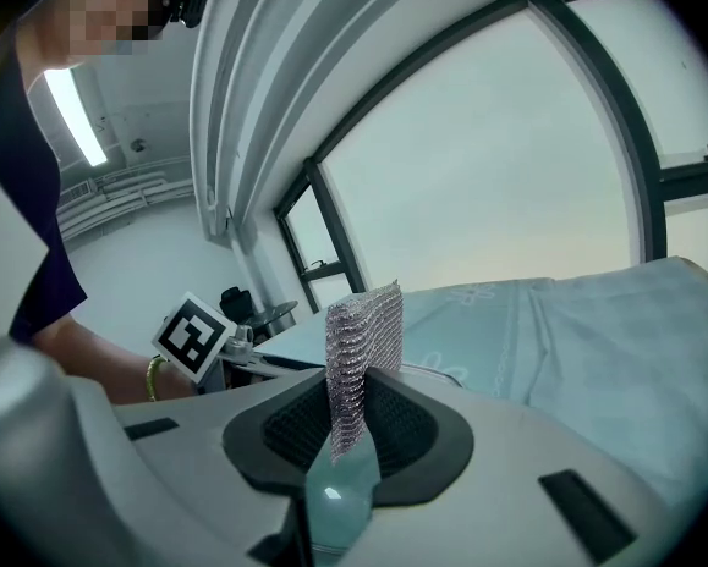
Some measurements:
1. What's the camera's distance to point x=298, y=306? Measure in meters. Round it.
2.15
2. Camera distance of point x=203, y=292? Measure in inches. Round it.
89
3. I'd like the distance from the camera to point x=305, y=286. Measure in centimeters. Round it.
219
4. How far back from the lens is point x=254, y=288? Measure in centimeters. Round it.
250
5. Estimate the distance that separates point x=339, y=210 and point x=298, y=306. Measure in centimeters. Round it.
127
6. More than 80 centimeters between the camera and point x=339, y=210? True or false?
True.
